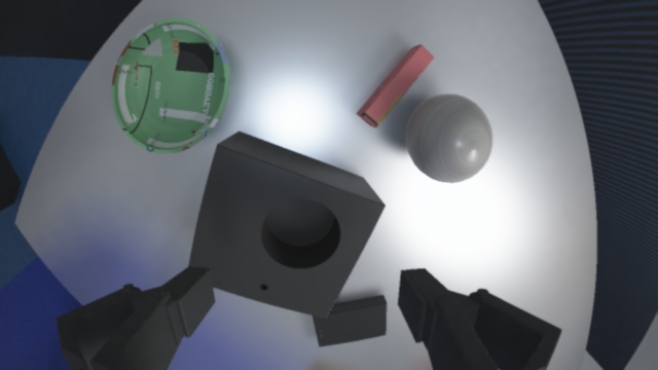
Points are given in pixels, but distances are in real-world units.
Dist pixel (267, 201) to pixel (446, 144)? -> 98mm
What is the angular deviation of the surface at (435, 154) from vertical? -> 42 degrees
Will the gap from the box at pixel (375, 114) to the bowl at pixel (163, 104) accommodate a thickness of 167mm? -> No
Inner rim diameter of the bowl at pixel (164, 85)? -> 78mm
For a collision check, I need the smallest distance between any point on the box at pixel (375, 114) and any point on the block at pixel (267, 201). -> 35mm
